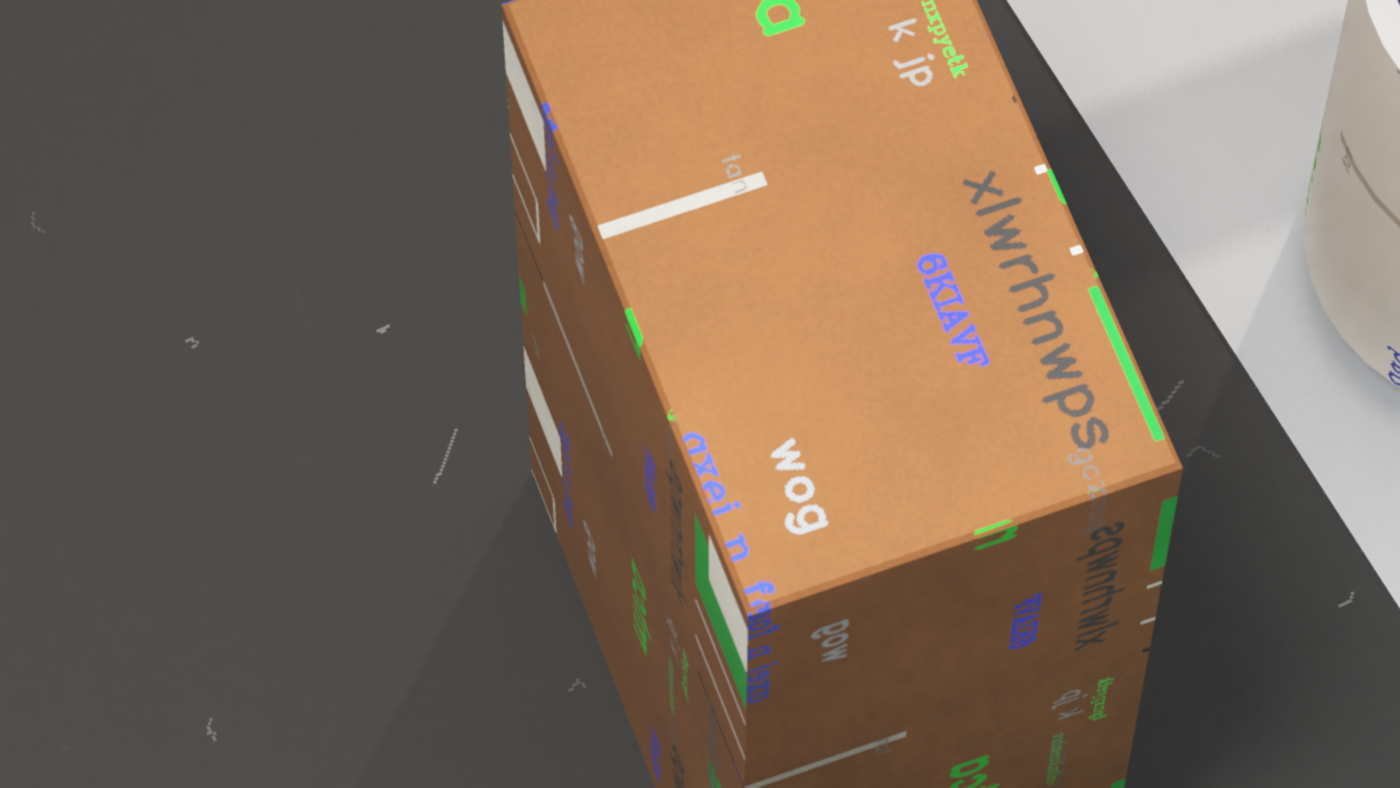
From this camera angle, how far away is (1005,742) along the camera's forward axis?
0.87m

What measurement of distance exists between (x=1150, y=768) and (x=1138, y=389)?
16.4 cm

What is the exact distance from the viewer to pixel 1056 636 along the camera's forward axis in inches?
32.98

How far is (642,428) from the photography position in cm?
82.8

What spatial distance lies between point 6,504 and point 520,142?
15.7cm

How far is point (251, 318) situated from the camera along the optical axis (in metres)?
0.99

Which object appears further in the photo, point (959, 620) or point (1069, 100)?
point (1069, 100)

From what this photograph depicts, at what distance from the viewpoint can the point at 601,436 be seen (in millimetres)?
874

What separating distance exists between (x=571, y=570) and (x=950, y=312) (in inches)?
6.83

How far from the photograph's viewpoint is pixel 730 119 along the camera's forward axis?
81.9cm

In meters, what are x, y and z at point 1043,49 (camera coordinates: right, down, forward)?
(0.059, -0.059, 1.007)

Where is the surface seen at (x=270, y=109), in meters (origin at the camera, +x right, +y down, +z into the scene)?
(-0.073, -0.049, 1.003)

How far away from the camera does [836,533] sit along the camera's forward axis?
0.79 meters

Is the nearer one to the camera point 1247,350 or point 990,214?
point 990,214

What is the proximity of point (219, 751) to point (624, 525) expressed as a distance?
106 millimetres

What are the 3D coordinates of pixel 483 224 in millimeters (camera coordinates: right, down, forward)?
(-37, -29, 994)

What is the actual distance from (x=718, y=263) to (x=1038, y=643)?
76mm

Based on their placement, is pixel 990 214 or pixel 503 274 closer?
pixel 990 214

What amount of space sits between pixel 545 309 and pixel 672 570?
6.1 centimetres

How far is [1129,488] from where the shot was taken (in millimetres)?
797

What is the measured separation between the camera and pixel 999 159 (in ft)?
2.68
